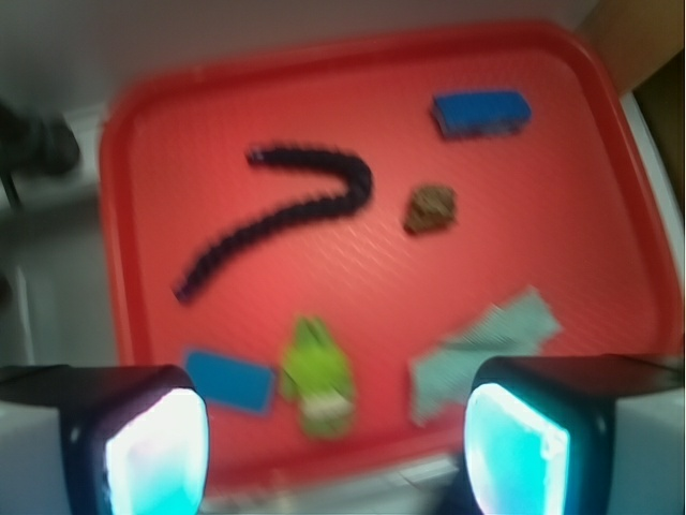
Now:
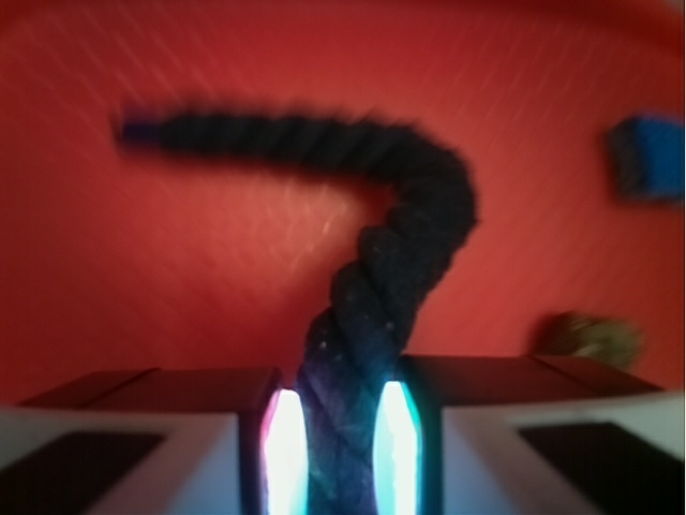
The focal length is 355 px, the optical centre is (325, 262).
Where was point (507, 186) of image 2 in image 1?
[381, 149]
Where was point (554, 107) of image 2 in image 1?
[402, 111]
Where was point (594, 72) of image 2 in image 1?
[425, 90]
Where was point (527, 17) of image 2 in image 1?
[384, 74]
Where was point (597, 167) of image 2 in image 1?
[431, 133]
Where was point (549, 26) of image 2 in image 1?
[396, 75]
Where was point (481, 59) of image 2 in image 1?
[362, 98]
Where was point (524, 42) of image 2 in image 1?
[383, 86]
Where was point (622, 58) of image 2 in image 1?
[444, 78]
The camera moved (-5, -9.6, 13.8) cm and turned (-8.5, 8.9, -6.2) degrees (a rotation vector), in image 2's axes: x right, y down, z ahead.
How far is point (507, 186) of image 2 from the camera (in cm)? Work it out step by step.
Match in image 1: (381, 149)
Lens distortion: small
Without the rotation = (381, 149) rotated by (8.5, -8.9, 6.2) degrees = (342, 94)
Parallax in x = 342 - 507 = -165 px
Pixels from centre = 342 - 325 = 17 px
Depth = (focal length * move right - pixels from centre * move ahead) / parallax = (355 * (-5) - 17 * 13.8) / (-165) = (-1775 - 234.6) / (-165) = -2009.6 / (-165) = 12.2 cm
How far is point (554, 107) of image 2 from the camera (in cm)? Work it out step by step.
Match in image 1: (402, 111)
Lens distortion: too large to triangulate
Estimated depth ≈ 12.1 cm
